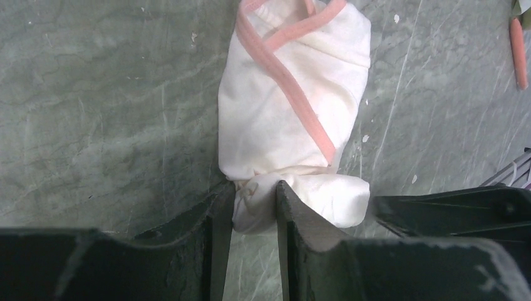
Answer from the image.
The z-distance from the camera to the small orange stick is 34 centimetres.
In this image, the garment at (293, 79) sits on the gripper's right.
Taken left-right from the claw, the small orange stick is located 33 centimetres right.
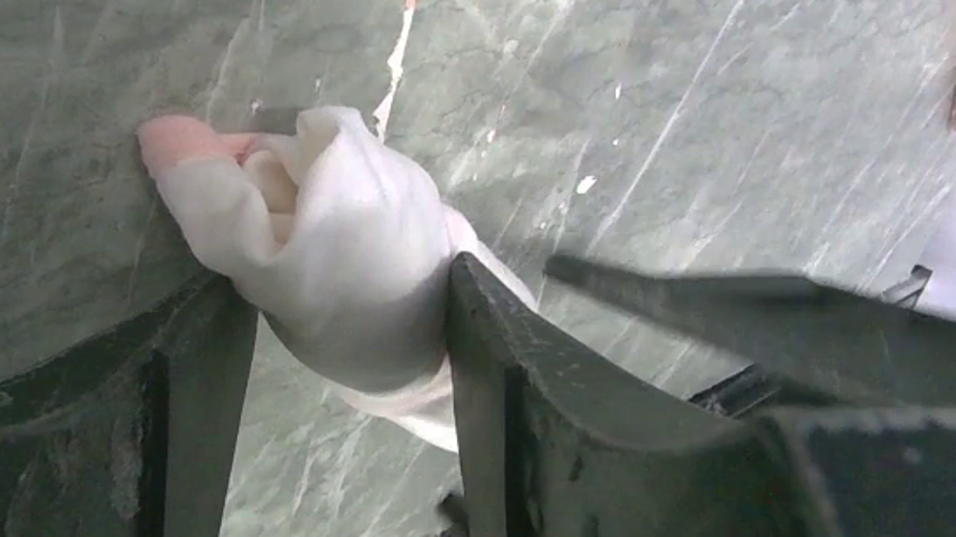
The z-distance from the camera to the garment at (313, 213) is 12 centimetres.
